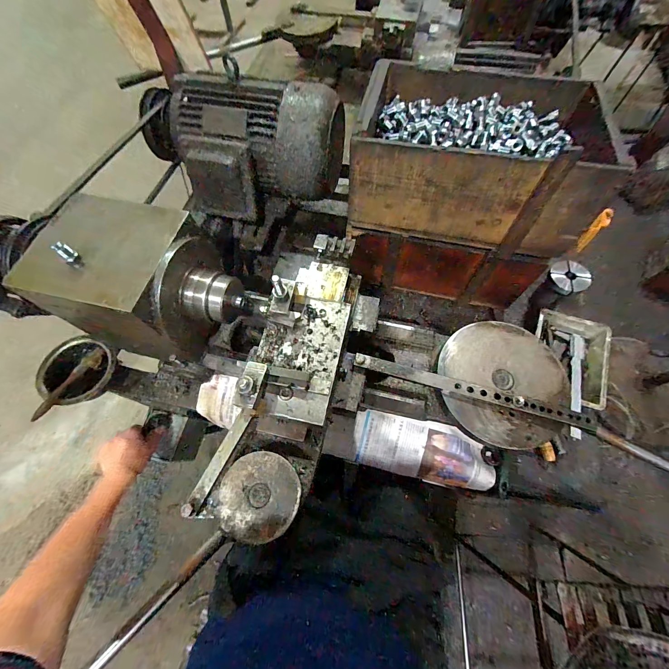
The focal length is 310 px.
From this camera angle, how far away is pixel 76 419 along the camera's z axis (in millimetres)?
1300

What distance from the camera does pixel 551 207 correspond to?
1.397 feet

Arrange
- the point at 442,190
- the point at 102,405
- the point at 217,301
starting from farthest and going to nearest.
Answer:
the point at 102,405
the point at 442,190
the point at 217,301

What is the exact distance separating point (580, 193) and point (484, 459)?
42.7 cm

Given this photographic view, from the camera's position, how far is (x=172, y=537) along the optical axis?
0.598m

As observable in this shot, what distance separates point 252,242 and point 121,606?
697 millimetres

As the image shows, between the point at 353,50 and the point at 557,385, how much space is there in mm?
1110

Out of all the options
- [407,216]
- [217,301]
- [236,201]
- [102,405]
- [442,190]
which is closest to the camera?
[217,301]

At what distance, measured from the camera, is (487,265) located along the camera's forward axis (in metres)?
0.540

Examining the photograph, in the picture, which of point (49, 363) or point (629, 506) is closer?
point (629, 506)

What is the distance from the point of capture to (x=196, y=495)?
1.220 feet

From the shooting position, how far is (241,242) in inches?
25.92

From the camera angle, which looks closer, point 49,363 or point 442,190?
point 442,190

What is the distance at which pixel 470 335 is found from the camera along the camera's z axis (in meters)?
0.482

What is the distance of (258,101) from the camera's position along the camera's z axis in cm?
52.6

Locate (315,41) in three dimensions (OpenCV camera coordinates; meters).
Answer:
(-0.060, -0.907, 0.953)

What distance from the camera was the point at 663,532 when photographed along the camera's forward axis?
1.436 ft

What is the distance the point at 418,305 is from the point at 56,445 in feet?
5.109

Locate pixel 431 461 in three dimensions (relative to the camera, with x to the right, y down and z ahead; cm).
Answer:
(16.5, 21.6, 52.3)

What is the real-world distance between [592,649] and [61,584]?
29.33 inches

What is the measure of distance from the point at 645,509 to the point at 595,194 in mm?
472

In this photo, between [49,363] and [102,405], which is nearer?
[49,363]

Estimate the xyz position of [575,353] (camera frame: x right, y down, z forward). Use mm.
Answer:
(463, 37, 593)
